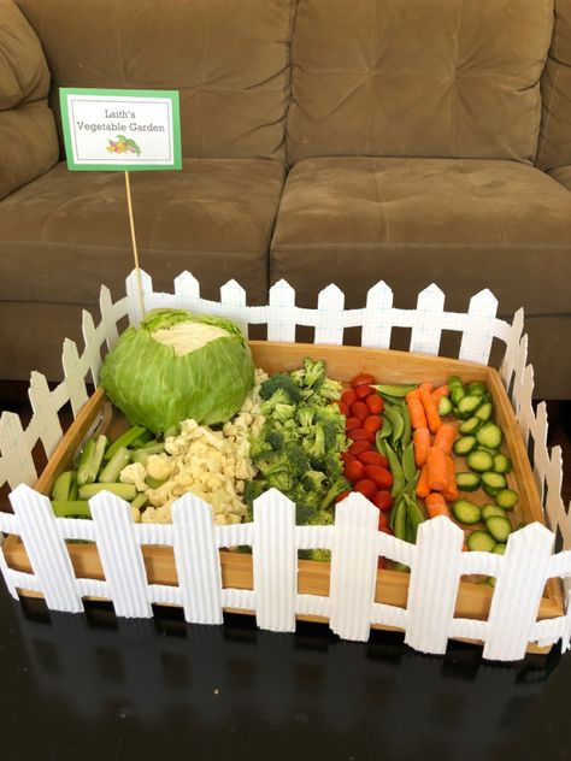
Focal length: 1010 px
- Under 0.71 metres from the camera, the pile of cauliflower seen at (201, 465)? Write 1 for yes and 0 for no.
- 0
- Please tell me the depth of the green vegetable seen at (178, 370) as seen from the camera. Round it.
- Its depth is about 1.2 metres.
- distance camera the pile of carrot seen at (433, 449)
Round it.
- Roughly 1.2 metres from the viewpoint.
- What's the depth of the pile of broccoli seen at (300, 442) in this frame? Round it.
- Around 1.2 metres.
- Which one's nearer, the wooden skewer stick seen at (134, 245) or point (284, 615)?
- Closer: point (284, 615)
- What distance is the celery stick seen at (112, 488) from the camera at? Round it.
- Depth: 1.1 metres.
